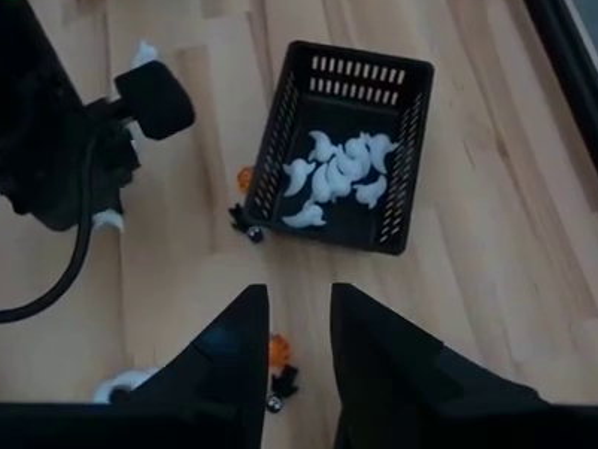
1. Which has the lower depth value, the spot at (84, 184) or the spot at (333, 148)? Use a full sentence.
Weighing the spot at (84, 184) against the spot at (333, 148) for camera distance, the nearer is the spot at (84, 184).
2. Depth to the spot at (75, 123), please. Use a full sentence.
The estimated depth of the spot at (75, 123) from the camera is 10.3 in.
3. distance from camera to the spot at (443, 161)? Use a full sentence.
From the viewpoint of this photo, the spot at (443, 161) is 16.2 in away.
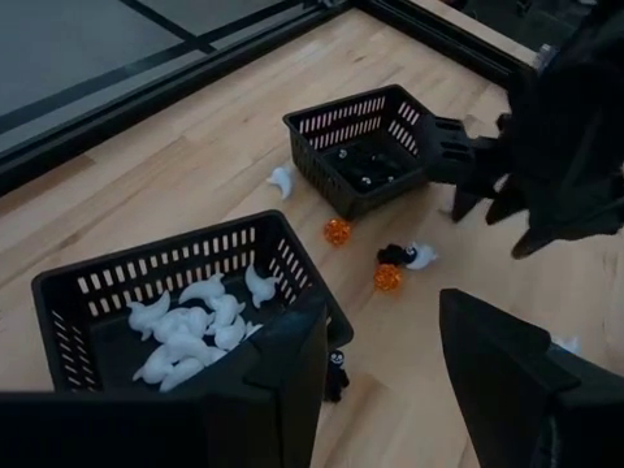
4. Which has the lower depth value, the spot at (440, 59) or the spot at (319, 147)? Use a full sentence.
Weighing the spot at (440, 59) against the spot at (319, 147) for camera distance, the nearer is the spot at (319, 147).
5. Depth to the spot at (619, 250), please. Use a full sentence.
The estimated depth of the spot at (619, 250) from the camera is 17.4 in.
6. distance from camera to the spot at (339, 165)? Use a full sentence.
From the viewpoint of this photo, the spot at (339, 165) is 16.6 in away.
